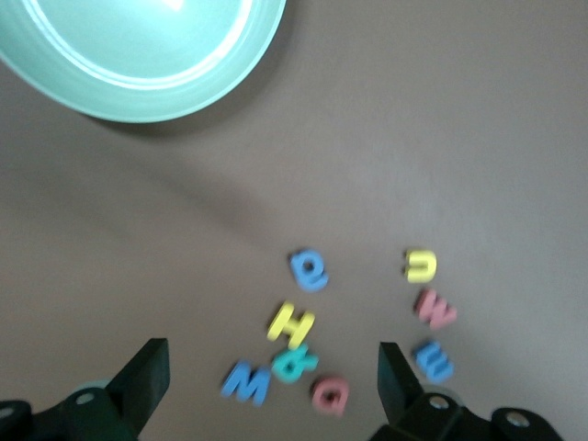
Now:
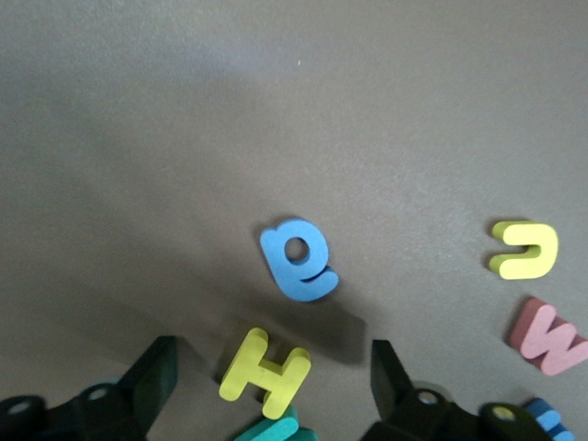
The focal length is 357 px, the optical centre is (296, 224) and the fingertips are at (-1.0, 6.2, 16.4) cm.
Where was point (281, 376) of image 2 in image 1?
[299, 326]
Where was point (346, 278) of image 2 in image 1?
[332, 280]
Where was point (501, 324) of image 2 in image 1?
[410, 303]
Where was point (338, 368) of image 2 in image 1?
[328, 323]
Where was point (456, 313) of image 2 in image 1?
[387, 298]
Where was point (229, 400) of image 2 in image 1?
[271, 340]
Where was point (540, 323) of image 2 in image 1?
[428, 302]
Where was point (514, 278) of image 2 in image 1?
[415, 282]
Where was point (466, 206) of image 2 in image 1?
[392, 242]
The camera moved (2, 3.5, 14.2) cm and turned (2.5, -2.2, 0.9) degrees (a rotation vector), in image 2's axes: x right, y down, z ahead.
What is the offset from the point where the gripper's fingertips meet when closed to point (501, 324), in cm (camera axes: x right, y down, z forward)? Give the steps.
Same point in image 1: (410, 303)
Lens distortion: small
Without the rotation = (410, 303) rotated by (-2.5, 2.2, -0.9) degrees = (428, 319)
Disparity in x = 428 - 501 = -73 px
Pixels from centre = 428 - 296 = 132 px
Depth = (focal length * move right - pixels from centre * move ahead) / disparity = (357 * 2 - 132 * 14.2) / (-73) = (714 - 1874.4) / (-73) = -1160.4 / (-73) = 15.9 cm
Right of the camera = (x - centre x) * depth / focal length = (501 - 296) * 15.9 / 357 = 9.1 cm
Down from the camera = (y - centre y) * depth / focal length = (324 - 224) * 15.9 / 357 = 4.5 cm
Offset = (right, down, depth) - fingertips = (9.1, 4.5, 15.9) - (-1.0, 6.2, 16.4) = (10.1, -1.7, -0.5) cm
Would the fingertips close on that exact spot? no
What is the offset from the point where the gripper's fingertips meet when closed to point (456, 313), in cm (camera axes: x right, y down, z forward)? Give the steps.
Same point in image 1: (387, 298)
Lens distortion: small
Without the rotation = (387, 298) rotated by (-2.5, 2.2, -0.9) degrees = (404, 314)
Disparity in x = 404 - 456 = -52 px
Pixels from centre = 404 - 296 = 108 px
Depth = (focal length * move right - pixels from centre * move ahead) / disparity = (357 * 2 - 108 * 14.2) / (-52) = (714 - 1533.6) / (-52) = -819.6 / (-52) = 15.8 cm
Right of the camera = (x - centre x) * depth / focal length = (456 - 296) * 15.8 / 357 = 7.1 cm
Down from the camera = (y - centre y) * depth / focal length = (313 - 224) * 15.8 / 357 = 3.9 cm
Offset = (right, down, depth) - fingertips = (7.1, 3.9, 15.8) - (-1.0, 6.2, 16.4) = (8.1, -2.3, -0.6) cm
Would the fingertips close on that exact spot? no
